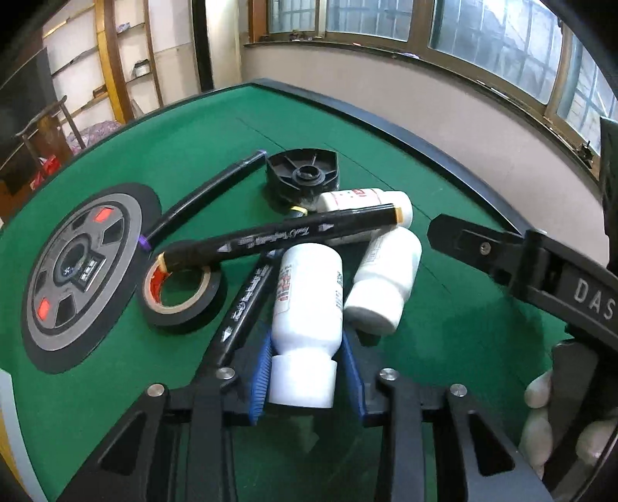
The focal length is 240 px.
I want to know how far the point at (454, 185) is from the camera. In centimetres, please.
That's 22 cm.
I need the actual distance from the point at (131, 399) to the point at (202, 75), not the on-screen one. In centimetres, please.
~191 cm
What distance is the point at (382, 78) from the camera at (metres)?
About 0.78 m from the camera.
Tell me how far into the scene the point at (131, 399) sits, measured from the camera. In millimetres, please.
About 99 mm from the camera.
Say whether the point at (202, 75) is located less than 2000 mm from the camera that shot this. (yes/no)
Yes.
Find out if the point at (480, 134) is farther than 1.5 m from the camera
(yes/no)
No.
